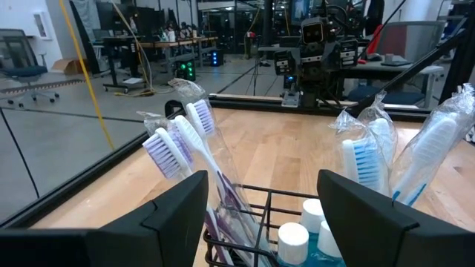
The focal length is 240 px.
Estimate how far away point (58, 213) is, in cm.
34.7
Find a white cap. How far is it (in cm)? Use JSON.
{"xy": [292, 244], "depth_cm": 17.0}
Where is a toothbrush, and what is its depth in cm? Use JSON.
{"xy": [165, 147], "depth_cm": 14.6}
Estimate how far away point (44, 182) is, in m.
1.93
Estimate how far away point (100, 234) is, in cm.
3.8
